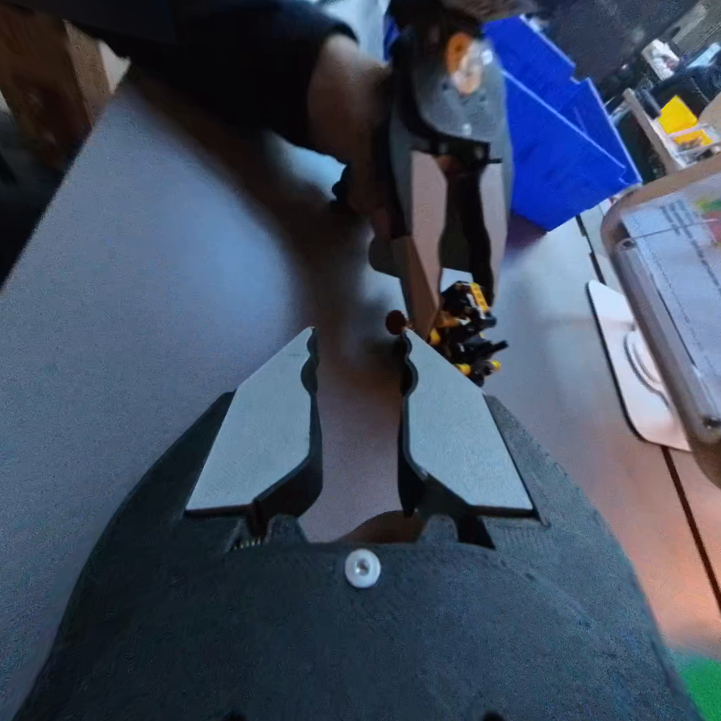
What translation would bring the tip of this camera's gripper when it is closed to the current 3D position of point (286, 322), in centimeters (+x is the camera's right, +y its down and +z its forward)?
(-4.8, -1.0, 4.3)

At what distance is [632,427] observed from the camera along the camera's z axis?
1.138 feet

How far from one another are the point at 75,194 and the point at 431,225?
0.195 meters

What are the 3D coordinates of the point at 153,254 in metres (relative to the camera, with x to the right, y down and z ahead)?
(-0.119, -0.061, 0.173)

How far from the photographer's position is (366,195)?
7.42 inches

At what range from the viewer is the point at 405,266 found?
16.7 cm

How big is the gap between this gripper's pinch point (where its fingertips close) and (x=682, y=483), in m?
0.454

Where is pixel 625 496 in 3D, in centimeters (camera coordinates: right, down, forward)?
(25.8, 13.2, 29.4)

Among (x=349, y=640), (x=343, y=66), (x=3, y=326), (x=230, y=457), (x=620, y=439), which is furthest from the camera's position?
(x=620, y=439)

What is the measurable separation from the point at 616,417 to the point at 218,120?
478mm

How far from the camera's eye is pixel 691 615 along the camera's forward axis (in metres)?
0.278

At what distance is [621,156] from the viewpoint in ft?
1.206

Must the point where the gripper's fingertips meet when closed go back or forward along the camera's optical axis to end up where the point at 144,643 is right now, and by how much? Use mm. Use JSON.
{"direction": "back", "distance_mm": 111}

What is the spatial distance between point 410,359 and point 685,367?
0.326m

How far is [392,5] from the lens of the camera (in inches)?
6.10

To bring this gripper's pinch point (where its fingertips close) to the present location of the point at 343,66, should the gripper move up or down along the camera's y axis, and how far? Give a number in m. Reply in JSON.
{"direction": "up", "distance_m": 0.157}

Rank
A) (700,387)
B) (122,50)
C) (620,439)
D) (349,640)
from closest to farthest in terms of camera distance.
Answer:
(349,640) → (122,50) → (700,387) → (620,439)

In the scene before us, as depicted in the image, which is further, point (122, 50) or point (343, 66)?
point (122, 50)

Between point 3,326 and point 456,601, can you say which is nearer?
point 456,601

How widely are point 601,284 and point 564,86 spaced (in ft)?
0.934

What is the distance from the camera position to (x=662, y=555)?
289 mm

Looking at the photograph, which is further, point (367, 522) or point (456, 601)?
point (367, 522)

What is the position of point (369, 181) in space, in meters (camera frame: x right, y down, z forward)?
(0.005, -0.107, 0.181)

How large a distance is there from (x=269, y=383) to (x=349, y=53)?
20.4cm

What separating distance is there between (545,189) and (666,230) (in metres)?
0.129

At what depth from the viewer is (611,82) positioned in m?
3.409

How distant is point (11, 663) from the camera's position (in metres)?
0.102
